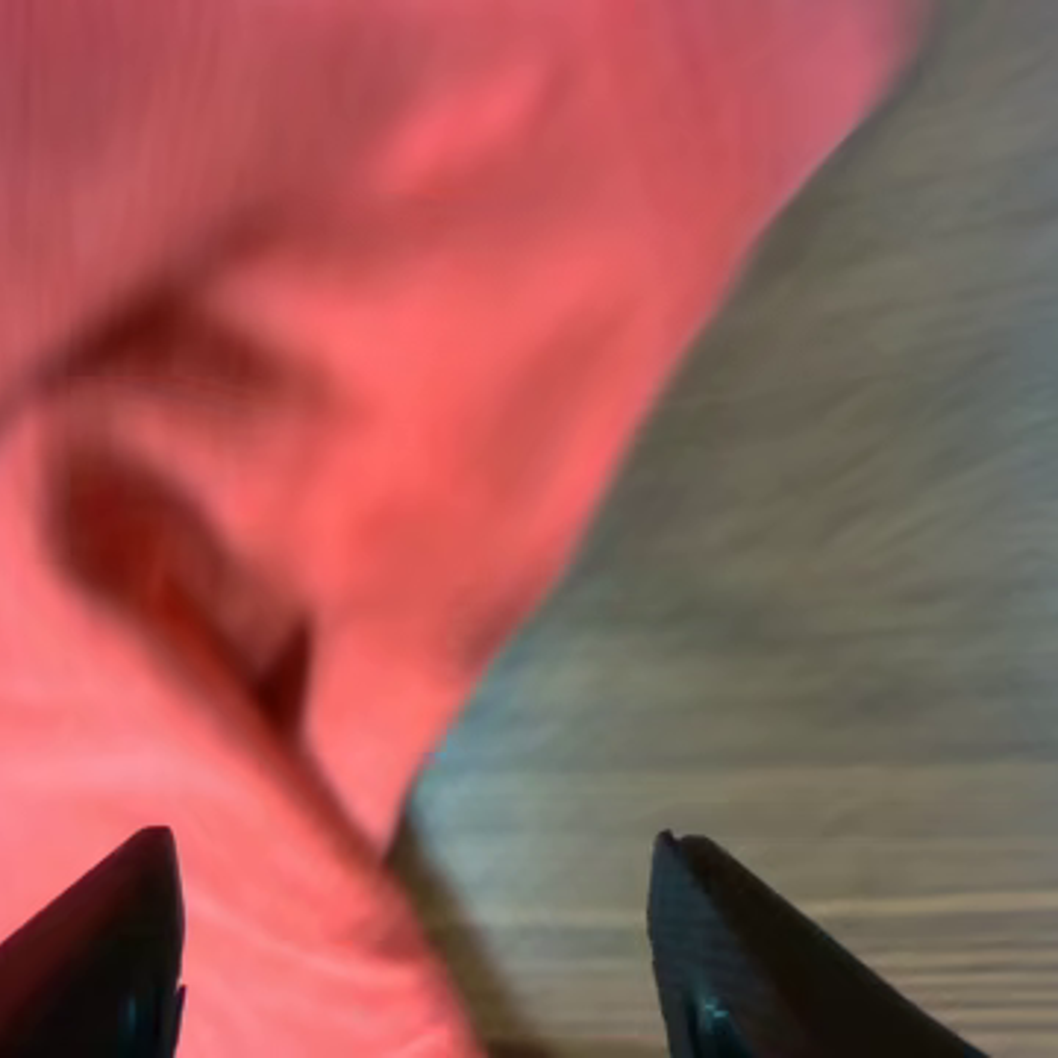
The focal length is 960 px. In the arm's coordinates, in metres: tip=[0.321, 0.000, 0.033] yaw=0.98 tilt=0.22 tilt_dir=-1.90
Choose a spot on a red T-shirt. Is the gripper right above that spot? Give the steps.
Red T-shirt: at (104, 333)
Going straight down, the gripper lands at: (505, 631)
Error right in the image: about -0.054 m
Error up in the image: about 0.040 m
Image right, in the arm's axes = (cos(yaw), sin(yaw)) = (cos(0.98), sin(0.98)) = (0.557, 0.830)
Image up, in the arm's axes = (-sin(yaw), cos(yaw)) = (-0.830, 0.557)
Move = error right * image right + error up * image up = -0.054 * (0.557, 0.830) + 0.040 * (-0.830, 0.557) = (-0.063, -0.023) m
New position = tip + move = (0.321, 0.000) + (-0.063, -0.023) = (0.258, -0.023) m
Length of the move = sqrt((-0.063)^2 + (-0.023)^2) = 0.067 m
Lined up (within 0.02 m)? 0.067 >= 0.02, so no
